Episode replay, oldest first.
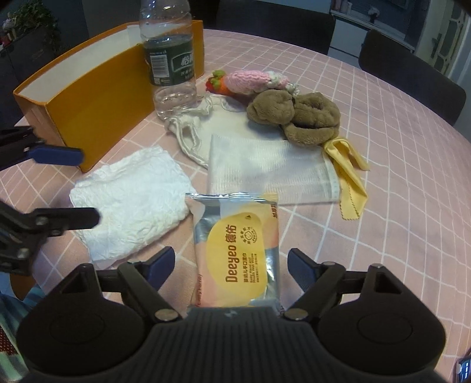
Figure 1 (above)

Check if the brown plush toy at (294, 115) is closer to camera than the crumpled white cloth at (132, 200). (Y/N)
N.
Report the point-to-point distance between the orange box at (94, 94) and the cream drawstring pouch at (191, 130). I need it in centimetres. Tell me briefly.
~13.2cm
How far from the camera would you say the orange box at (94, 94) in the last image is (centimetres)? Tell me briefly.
The camera is 20.1cm from the orange box at (94, 94) in the last image.
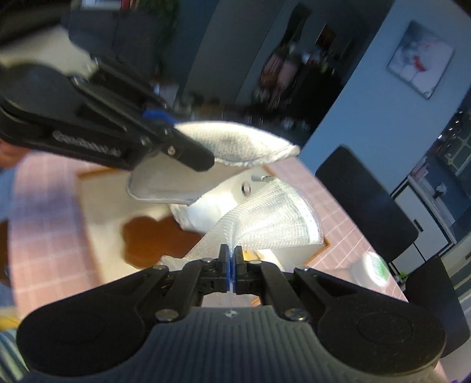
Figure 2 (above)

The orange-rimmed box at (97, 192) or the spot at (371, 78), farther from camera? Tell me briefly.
The spot at (371, 78) is further away.
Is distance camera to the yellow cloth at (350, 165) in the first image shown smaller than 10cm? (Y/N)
N.
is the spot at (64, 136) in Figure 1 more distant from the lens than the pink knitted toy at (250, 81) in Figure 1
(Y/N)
N.
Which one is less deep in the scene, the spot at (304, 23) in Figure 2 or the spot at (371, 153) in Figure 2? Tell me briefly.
the spot at (371, 153) in Figure 2
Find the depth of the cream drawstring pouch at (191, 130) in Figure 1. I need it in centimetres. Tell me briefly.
Maybe 26.2cm.
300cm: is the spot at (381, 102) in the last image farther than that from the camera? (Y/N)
N.
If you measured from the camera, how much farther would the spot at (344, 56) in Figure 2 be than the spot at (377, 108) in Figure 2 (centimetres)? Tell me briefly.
136.9cm more distance.
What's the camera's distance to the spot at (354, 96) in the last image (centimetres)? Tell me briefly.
Close to 153.4cm.
